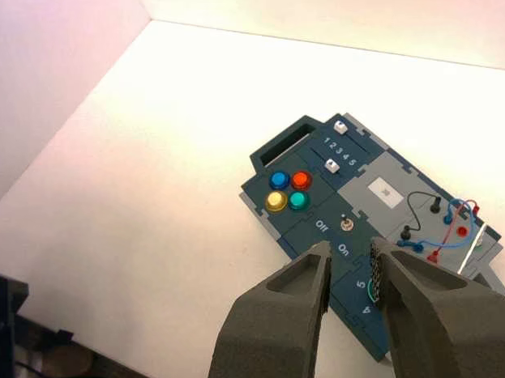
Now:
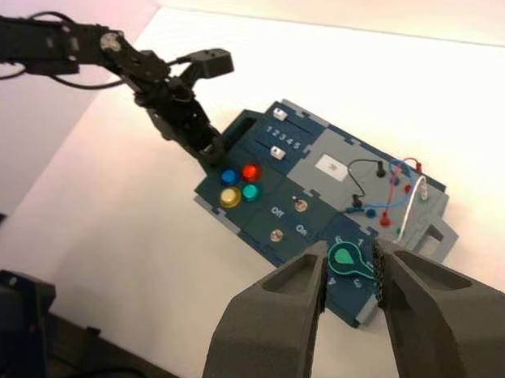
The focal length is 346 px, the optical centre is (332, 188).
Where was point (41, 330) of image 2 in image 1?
[11, 324]
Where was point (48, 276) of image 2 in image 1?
[20, 275]
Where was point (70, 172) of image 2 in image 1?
[53, 173]
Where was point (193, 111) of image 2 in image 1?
moved
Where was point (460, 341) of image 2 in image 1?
on the gripper
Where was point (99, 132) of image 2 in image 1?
[85, 134]
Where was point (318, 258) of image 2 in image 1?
on the gripper
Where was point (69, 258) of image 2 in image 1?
[46, 257]
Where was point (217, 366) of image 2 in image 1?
on the gripper
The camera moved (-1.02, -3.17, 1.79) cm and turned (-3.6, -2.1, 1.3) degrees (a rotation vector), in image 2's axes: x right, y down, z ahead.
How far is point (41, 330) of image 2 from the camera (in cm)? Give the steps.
In image 1: (11, 324)
Lens distortion: small
Corrected for the turn = (11, 324) rotated by (3.6, 2.1, -1.3) degrees = (43, 302)
Disparity in y = 302 - 330 = -28 px
Pixels from centre = 302 - 188 = 114 px
Depth = (focal length * move down - pixels from centre * move ahead) / disparity = (346 * (-3.17) - 114 * 1.79) / (-28) = (-1096.82 - 204.06) / (-28) = -1300.88 / (-28) = 46.5 cm
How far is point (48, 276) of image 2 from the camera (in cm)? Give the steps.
In image 1: (20, 275)
Lens distortion: small
Corrected for the turn = (20, 275) rotated by (3.6, 2.1, -1.3) degrees = (48, 256)
Disparity in y = 256 - 276 = -20 px
Pixels from centre = 256 - 188 = 68 px
Depth = (focal length * move down - pixels from centre * move ahead) / disparity = (346 * (-3.17) - 68 * 1.79) / (-20) = (-1096.82 - 121.72) / (-20) = -1218.54 / (-20) = 60.9 cm
